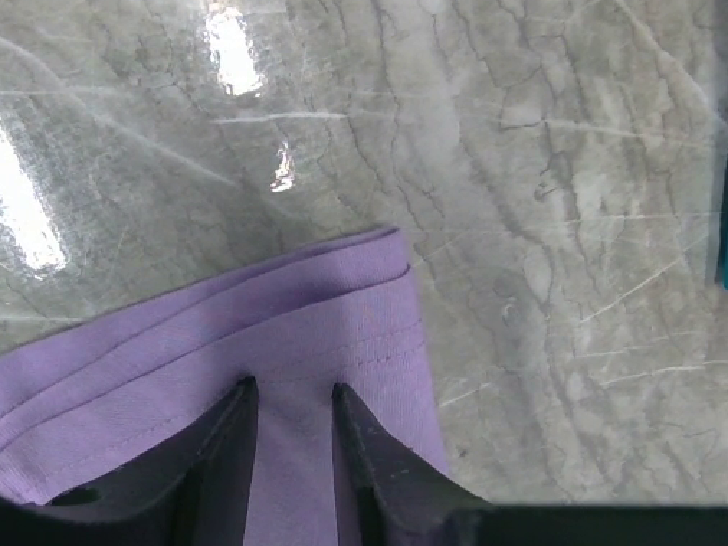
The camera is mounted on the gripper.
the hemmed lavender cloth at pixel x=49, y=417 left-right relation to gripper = Left
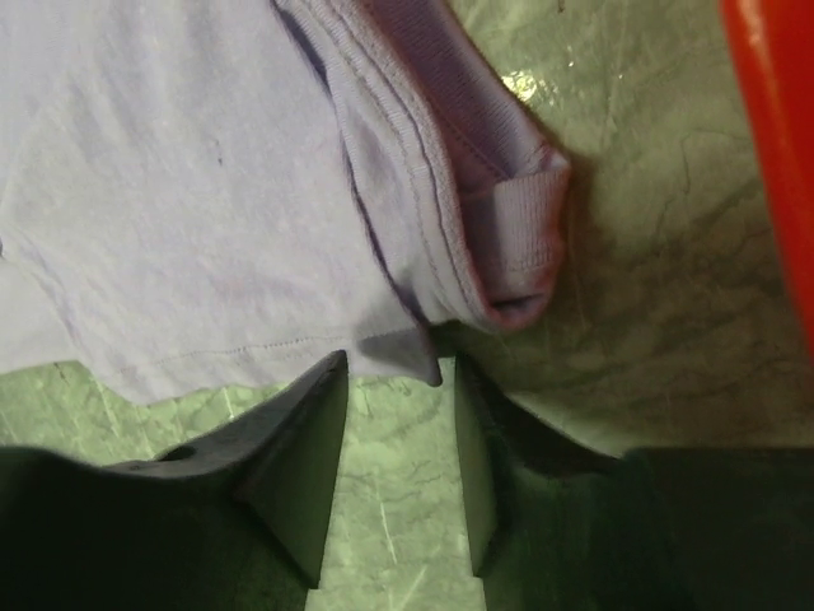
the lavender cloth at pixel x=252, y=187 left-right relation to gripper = Left
